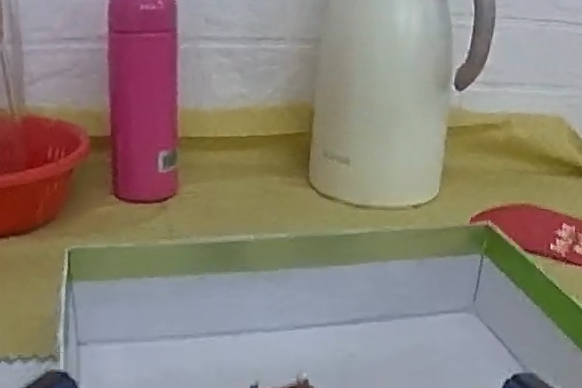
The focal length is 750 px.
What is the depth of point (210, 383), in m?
0.43
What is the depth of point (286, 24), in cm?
74.7
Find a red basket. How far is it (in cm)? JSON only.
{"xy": [15, 202], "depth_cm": 57.2}
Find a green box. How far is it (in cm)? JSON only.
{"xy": [409, 329], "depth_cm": 49.9}
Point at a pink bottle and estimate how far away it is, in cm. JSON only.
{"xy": [142, 13], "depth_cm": 62.5}
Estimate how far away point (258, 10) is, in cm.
73.4
